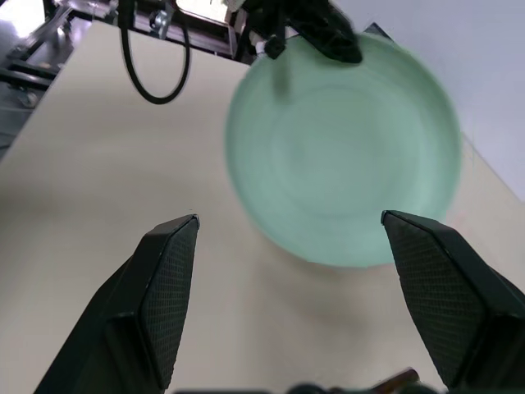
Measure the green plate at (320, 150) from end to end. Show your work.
Real span ~ 18.5 cm
Edge pixels: (225, 150), (460, 150)
Apparent span = 460 - 225 = 235 px
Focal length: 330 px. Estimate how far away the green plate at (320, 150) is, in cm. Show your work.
Distance = focal length * real span / apparent span = 330 * 18.5 / 235 = 26.0 cm
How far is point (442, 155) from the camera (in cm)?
25.9
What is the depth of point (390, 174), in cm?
27.1
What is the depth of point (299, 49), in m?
0.252
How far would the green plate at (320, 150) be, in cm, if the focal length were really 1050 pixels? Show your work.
Distance = focal length * real span / apparent span = 1050 * 18.5 / 235 = 82.7 cm
